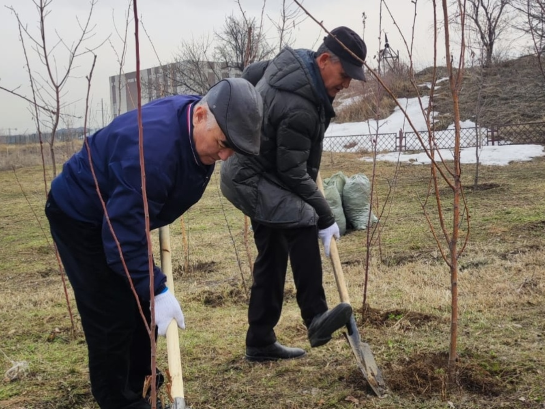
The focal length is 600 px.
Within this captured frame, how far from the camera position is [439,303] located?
12.9ft

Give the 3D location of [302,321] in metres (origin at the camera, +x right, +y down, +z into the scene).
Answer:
(0.19, 0.75, 3.81)

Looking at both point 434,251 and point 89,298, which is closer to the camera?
point 89,298

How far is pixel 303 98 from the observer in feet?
9.25

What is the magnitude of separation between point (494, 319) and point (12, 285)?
4371 millimetres

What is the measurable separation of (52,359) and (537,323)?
278cm

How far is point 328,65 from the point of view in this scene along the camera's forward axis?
2.83 m

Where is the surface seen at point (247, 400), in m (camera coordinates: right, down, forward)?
(-0.11, 0.90, 2.76)

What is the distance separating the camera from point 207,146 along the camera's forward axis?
80.7 inches

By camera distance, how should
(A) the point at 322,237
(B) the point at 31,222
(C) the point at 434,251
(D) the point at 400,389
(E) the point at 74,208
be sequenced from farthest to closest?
(B) the point at 31,222, (C) the point at 434,251, (A) the point at 322,237, (D) the point at 400,389, (E) the point at 74,208

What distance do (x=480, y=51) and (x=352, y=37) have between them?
163 inches

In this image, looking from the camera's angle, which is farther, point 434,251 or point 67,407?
point 434,251

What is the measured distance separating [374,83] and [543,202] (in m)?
2.82

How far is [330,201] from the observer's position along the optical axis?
698 centimetres

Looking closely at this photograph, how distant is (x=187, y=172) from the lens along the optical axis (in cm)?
210

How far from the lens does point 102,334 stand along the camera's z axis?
2265 millimetres

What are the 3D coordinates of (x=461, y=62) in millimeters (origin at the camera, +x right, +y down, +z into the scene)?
(645, -485, 2014)

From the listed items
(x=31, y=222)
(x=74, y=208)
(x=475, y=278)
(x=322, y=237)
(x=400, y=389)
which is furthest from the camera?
(x=31, y=222)

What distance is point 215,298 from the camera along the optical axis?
459 cm

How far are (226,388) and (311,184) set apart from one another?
1073 millimetres

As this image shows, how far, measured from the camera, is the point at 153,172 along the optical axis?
198cm

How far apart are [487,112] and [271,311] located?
19.0m

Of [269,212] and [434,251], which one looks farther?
[434,251]
